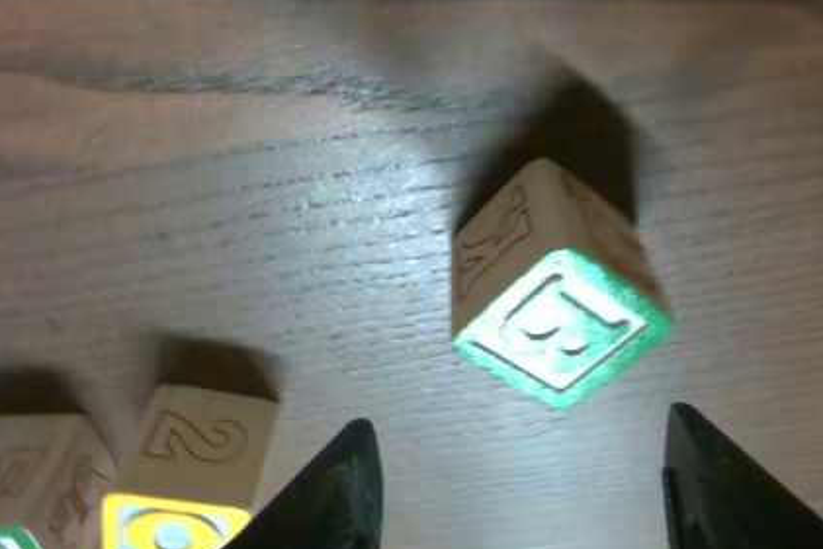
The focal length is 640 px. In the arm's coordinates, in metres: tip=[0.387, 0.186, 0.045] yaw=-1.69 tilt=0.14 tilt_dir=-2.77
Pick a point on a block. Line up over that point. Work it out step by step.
Block: at (560, 301)
Where the gripper would land: (499, 367)
Gap right in the image: about 0.010 m
Gap up in the image: about 0.015 m
Image right, in the arm's axes = (cos(yaw), sin(yaw)) = (cos(-1.69), sin(-1.69)) = (-0.119, -0.993)
Image up, in the arm's axes = (-sin(yaw), cos(yaw)) = (0.993, -0.119)
Move = gap right * image right + gap up * image up = 0.010 * (-0.119, -0.993) + 0.015 * (0.993, -0.119) = (0.014, -0.012) m
New position = tip + move = (0.387, 0.186) + (0.014, -0.012) = (0.401, 0.174) m
Length of the move = sqrt(0.014^2 + (-0.012)^2) = 0.018 m
Lined up to begin with (within 0.02 m)? 0.018 < 0.02, so yes
